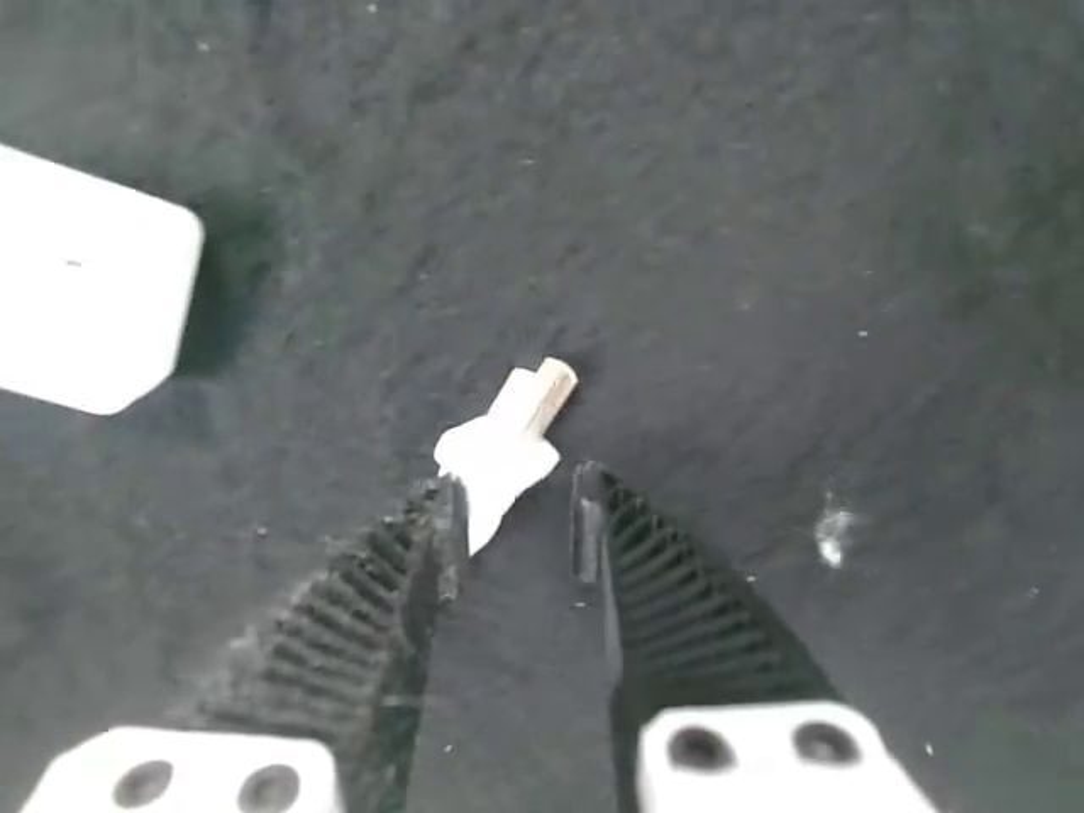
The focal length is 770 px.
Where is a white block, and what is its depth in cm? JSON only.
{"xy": [85, 305], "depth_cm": 10.7}
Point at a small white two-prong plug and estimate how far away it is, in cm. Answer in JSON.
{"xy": [495, 454], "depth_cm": 12.8}
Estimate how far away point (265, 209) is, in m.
0.121
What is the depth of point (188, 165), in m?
0.118
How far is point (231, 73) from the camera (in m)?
0.115
